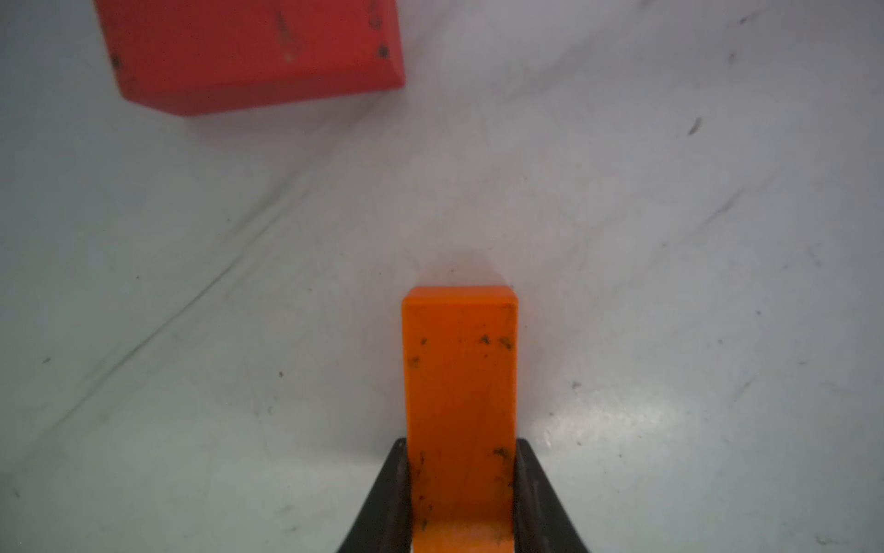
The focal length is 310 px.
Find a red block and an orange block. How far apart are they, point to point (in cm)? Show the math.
Red block: pixel (200, 56), depth ~ 6.4 cm
Orange block: pixel (474, 482), depth ~ 7.9 cm
Offset across the image ~ 10.8 cm
Depth offset = 7.9 - 6.4 = 1.5 cm
Straight-line distance = sqrt(offset across the image**2 + depth offset**2) = sqrt(10.8**2 + 1.5**2) = 10.9 cm
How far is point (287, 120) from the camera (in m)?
0.076
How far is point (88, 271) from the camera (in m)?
0.086
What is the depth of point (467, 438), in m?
0.077
